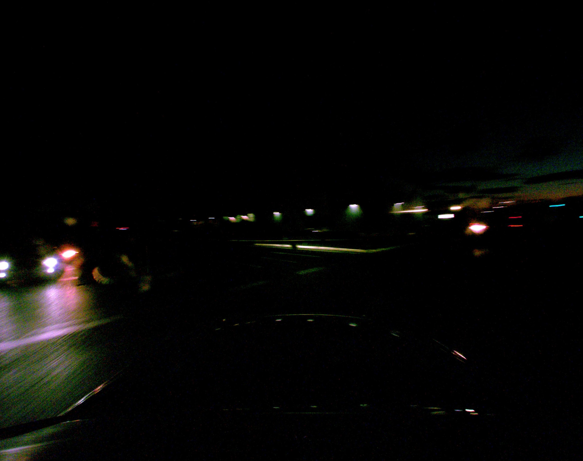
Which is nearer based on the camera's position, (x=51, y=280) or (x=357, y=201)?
(x=51, y=280)

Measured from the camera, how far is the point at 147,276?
8108 millimetres

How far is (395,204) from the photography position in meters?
43.9

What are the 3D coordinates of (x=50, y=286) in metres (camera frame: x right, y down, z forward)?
(-8.90, 2.07, 7.93)

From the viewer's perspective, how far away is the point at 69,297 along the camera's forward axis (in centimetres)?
628

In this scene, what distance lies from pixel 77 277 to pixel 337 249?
529 inches

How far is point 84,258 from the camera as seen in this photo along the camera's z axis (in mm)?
17621

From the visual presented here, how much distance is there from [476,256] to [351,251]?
6.06 m

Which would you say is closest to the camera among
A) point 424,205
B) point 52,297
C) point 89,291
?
point 52,297

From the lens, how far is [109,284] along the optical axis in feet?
25.6

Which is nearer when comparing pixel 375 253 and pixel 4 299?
pixel 4 299

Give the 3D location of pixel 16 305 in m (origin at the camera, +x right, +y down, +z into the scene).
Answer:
(-7.29, 1.97, 5.69)

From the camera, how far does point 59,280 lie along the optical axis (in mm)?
9136

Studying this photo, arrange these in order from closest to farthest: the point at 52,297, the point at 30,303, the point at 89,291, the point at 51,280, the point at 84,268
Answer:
the point at 30,303
the point at 52,297
the point at 89,291
the point at 51,280
the point at 84,268

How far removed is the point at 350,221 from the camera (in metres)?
45.6

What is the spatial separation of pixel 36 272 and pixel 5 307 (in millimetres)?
4768

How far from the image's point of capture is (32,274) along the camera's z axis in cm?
905

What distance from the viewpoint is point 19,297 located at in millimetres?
6648

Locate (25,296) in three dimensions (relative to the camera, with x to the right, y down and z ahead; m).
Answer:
(-8.25, 2.03, 6.67)

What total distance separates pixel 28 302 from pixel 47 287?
2.60 meters

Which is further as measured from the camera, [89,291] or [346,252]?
[346,252]

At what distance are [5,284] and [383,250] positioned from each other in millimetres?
17856

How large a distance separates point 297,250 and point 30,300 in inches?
466
